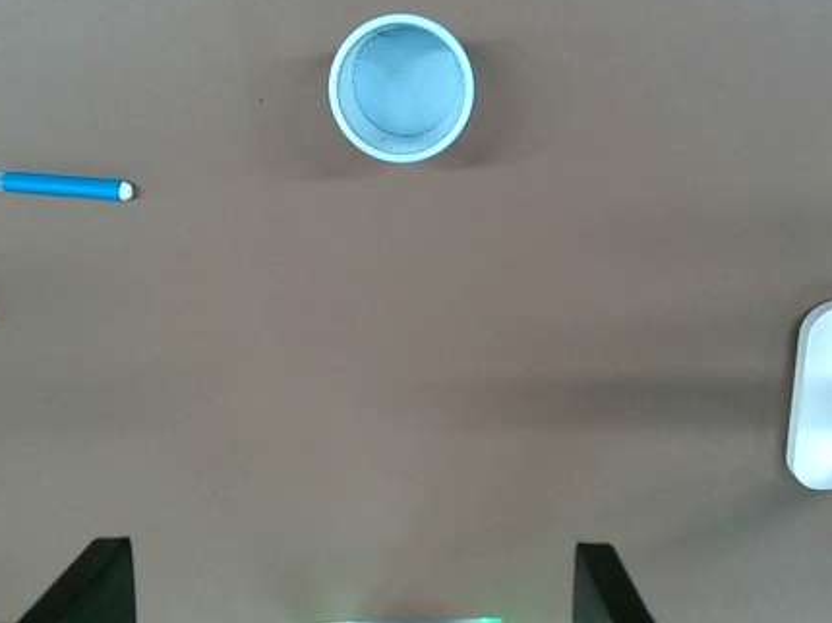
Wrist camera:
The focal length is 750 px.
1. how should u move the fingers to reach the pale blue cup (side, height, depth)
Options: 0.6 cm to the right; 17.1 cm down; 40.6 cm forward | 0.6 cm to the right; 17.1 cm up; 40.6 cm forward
0.6 cm to the right; 17.1 cm up; 40.6 cm forward
